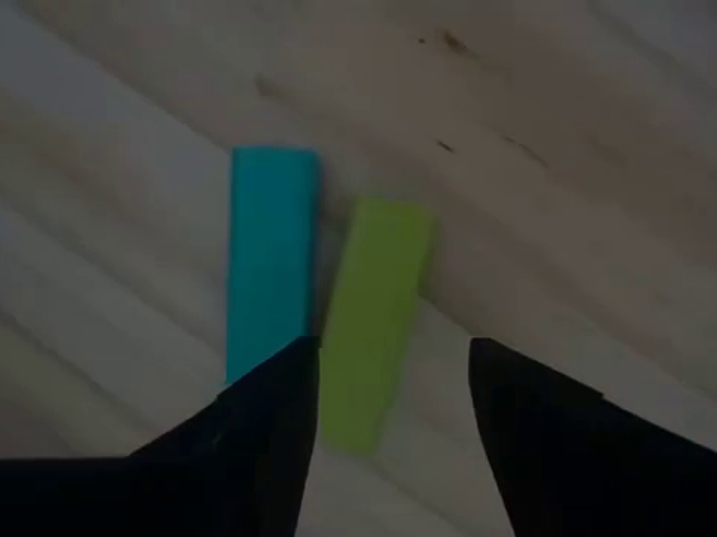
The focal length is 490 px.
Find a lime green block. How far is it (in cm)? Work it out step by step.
Position in the image: (371, 317)
Opposite edges: (338, 447), (400, 202)
Size in the image = sqrt((400 - 338)^2 + (447 - 202)^2) = 253 px
Real size: about 7.7 cm
Distance = focal length * real size / size in the image = 490 * 7.7 / 253 = 14.9 cm
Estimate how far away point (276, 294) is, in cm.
14.8
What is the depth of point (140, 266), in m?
0.16
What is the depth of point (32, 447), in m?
0.17
